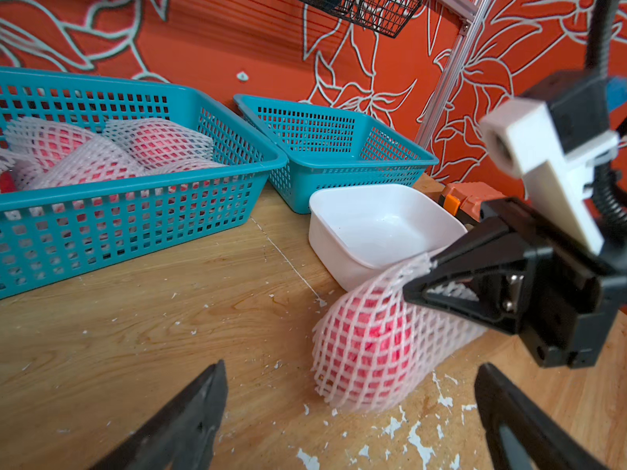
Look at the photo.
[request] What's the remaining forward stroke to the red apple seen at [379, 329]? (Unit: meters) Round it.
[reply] 0.06m
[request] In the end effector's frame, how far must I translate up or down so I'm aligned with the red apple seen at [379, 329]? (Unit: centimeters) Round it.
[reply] 5cm down
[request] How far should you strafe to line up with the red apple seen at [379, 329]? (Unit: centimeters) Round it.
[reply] 2cm right
